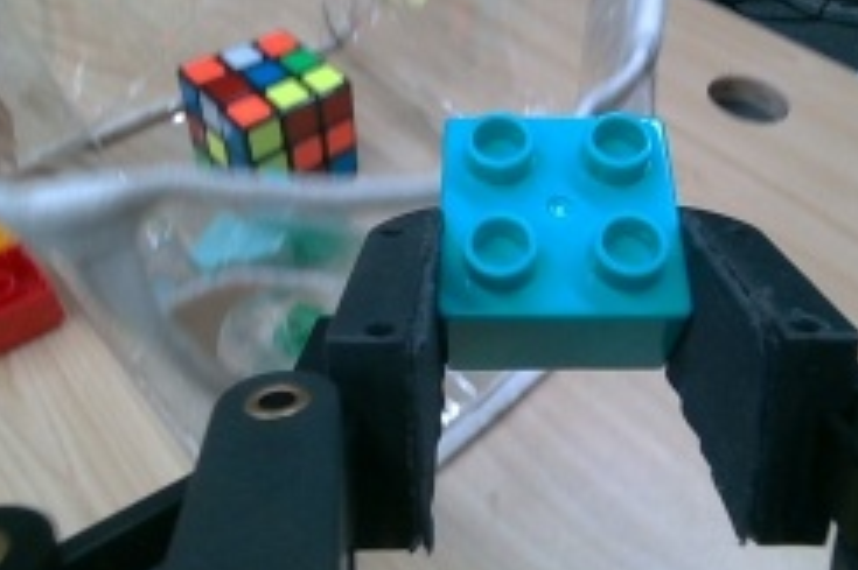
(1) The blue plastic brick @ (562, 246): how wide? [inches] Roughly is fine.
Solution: 1 inch
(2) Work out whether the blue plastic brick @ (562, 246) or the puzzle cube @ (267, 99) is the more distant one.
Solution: the puzzle cube
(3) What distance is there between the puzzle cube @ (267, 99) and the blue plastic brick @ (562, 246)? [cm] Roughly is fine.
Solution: 26 centimeters
